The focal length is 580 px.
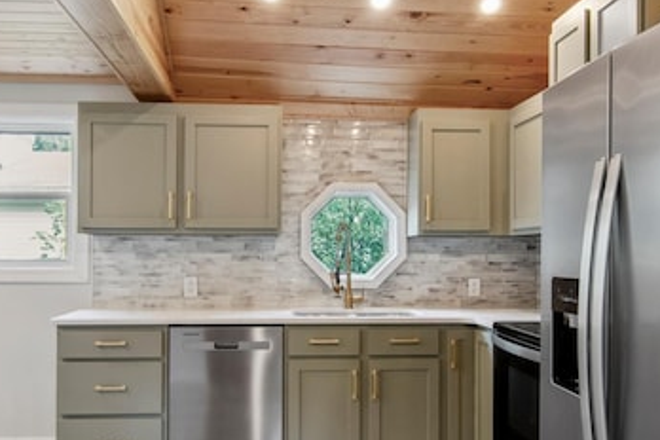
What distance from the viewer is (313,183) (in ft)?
12.5

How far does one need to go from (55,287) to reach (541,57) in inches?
129

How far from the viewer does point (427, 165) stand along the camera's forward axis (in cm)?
355

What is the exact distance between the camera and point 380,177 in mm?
3853

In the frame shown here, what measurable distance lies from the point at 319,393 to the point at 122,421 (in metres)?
1.04

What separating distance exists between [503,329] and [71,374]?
2190 millimetres

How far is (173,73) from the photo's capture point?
3.48 metres

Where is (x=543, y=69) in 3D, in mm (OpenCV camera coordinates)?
(1278, -905, 3611)

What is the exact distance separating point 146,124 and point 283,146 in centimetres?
86

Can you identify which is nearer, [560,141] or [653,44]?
[653,44]

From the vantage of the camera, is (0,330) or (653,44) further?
(0,330)

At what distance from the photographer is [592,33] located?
2282 mm

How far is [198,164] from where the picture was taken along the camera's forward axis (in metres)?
3.37

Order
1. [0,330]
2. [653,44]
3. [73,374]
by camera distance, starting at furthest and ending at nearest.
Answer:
[0,330], [73,374], [653,44]

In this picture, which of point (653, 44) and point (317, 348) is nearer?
point (653, 44)

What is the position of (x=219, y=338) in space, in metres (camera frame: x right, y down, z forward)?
(-0.59, 0.63, 3.05)

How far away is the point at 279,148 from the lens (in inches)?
134

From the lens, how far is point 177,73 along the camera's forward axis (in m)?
3.49

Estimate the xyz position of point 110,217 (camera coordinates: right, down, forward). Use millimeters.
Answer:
(-1261, -15, 3294)

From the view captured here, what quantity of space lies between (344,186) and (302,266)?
0.59 meters

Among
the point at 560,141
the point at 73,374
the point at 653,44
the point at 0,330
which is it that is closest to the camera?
the point at 653,44

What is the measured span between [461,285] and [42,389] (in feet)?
8.99

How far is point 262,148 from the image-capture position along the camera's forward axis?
3.40 meters
